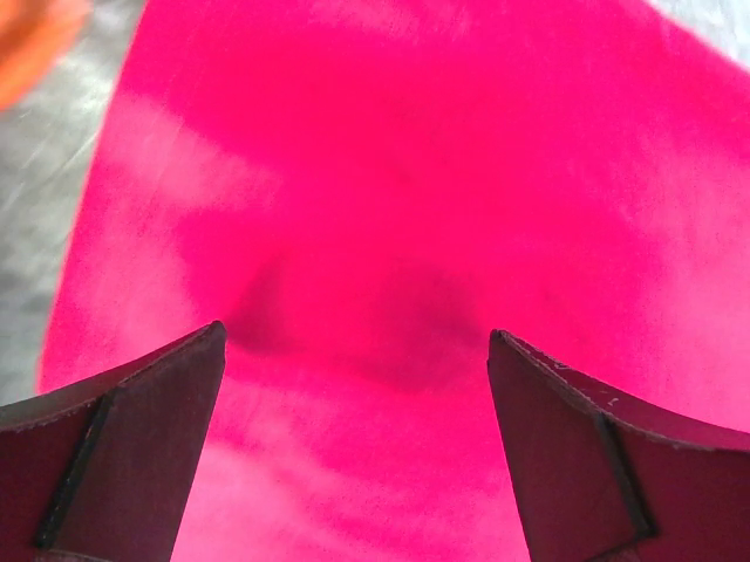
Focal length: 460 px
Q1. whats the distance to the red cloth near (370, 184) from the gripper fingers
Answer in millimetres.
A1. The gap is 50 millimetres.

